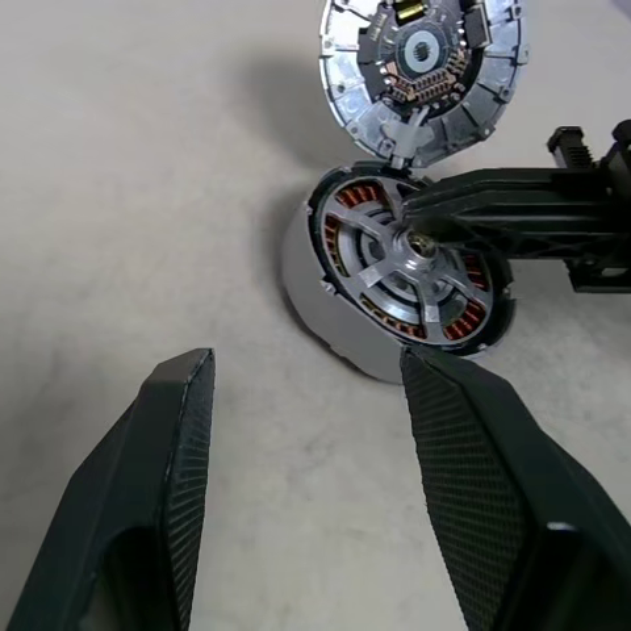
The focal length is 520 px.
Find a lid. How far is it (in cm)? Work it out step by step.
Pixel: (418, 72)
Edges: (324, 84), (514, 84)
Span in the image = 514 - 324 = 190 px
Actual span: about 7.6 cm
Distance from the camera = focal length * actual span / span in the image = 520 * 7.6 / 190 = 20.8 cm
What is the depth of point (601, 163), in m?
0.187
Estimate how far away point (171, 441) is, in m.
0.068
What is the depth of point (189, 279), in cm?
18.6
